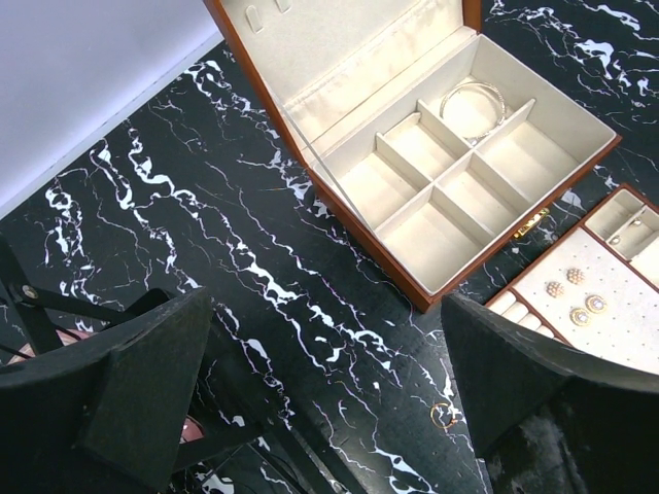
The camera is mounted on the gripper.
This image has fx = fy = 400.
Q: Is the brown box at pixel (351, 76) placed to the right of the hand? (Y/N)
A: Y
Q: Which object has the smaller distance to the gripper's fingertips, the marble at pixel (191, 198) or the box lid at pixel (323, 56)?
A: the box lid
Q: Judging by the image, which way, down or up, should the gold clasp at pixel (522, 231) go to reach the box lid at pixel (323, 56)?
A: up
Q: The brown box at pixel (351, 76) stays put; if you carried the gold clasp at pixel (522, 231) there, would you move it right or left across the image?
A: left
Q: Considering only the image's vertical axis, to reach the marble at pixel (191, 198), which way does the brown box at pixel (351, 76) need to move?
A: down
